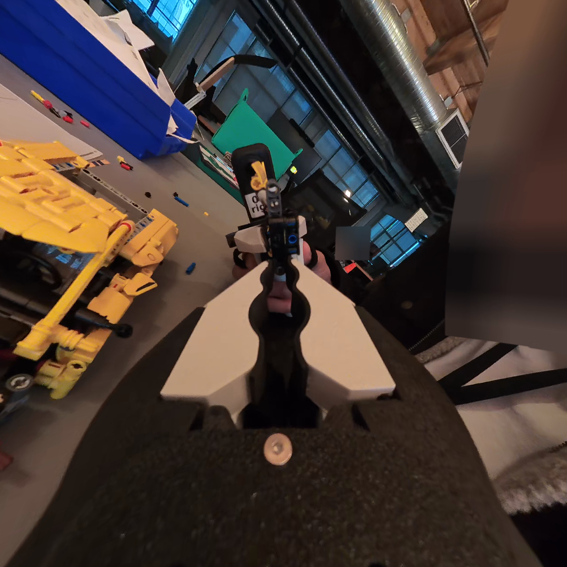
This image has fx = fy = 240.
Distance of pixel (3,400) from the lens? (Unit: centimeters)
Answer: Roughly 8.7 cm from the viewpoint.
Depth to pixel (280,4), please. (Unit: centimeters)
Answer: Around 417.2 cm.
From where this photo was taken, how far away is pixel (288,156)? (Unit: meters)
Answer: About 1.296 m.
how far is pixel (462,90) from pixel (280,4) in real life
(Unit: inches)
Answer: That's roughly 136.0 in.
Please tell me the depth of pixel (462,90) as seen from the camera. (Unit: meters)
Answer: Maybe 3.421 m.
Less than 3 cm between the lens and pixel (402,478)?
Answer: No.
